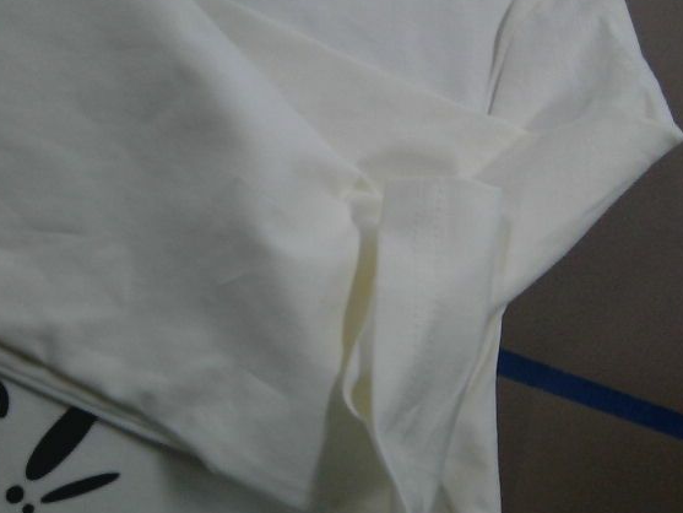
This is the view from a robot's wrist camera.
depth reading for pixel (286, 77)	8.4 inches
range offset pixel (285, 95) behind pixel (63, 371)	1.5 inches
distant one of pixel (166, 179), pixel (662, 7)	pixel (662, 7)
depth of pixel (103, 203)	7.3 inches
